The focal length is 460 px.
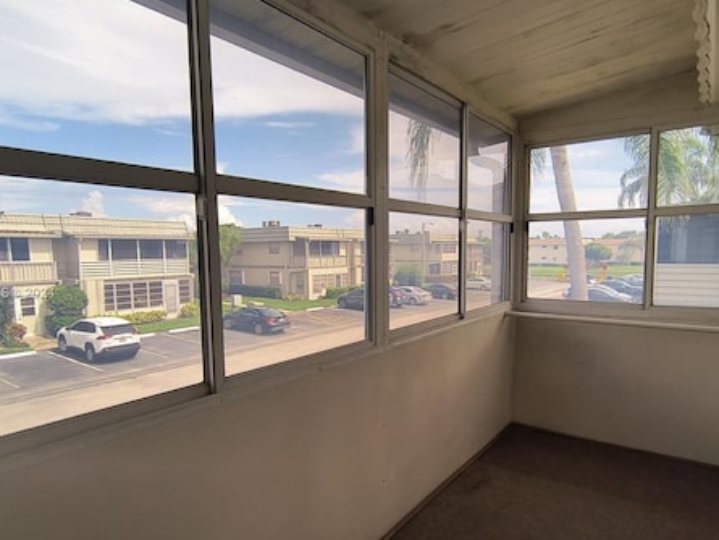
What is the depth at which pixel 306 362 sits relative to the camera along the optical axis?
1.86 m

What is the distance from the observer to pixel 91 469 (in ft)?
3.96

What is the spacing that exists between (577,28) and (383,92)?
3.38 feet

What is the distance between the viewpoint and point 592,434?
11.3 feet

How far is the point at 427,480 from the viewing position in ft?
8.63

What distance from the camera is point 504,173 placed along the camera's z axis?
11.8 ft

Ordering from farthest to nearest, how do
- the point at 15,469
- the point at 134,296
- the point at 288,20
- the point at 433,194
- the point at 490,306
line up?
the point at 490,306 → the point at 433,194 → the point at 288,20 → the point at 134,296 → the point at 15,469

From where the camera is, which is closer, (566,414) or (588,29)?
(588,29)

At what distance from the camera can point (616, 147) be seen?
3.37 m

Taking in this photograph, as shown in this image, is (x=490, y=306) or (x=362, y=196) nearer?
(x=362, y=196)

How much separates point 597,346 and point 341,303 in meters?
2.33

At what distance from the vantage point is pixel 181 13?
1.46m

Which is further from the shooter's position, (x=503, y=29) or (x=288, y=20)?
(x=503, y=29)

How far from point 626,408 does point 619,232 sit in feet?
4.24

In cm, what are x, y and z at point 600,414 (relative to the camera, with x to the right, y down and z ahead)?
(183, 110, 341)

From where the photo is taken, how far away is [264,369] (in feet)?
5.55

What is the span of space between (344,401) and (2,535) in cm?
123

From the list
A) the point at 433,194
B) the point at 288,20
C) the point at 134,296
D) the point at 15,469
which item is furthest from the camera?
the point at 433,194

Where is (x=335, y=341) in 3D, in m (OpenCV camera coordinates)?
(-0.11, 0.32, 2.02)

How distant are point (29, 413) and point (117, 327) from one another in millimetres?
289

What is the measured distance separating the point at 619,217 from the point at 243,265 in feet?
9.41

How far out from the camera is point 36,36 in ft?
3.78

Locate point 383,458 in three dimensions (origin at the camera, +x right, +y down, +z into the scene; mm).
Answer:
(123, 951, 2268)
